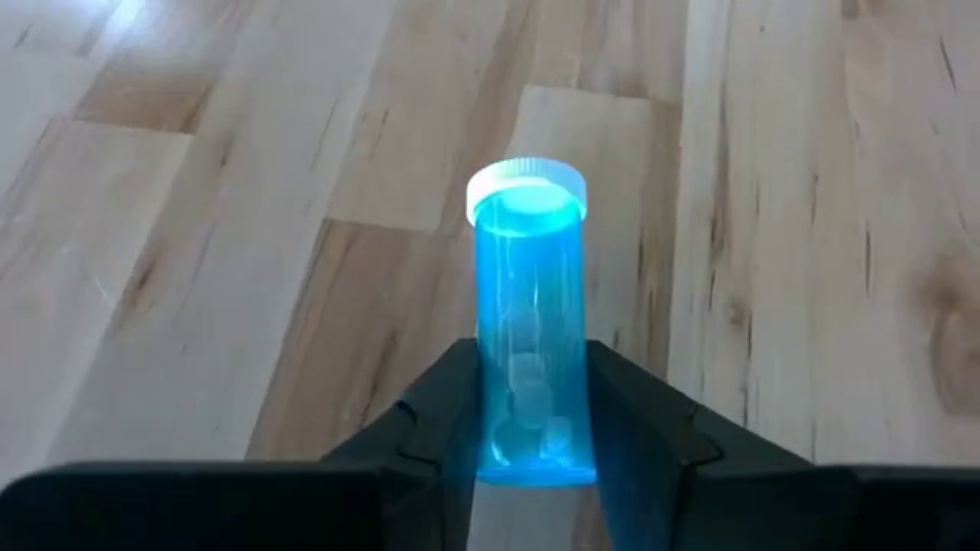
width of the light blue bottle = 2.1 centimeters.
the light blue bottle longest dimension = 6.3 centimeters.
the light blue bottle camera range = 10.1 centimeters.
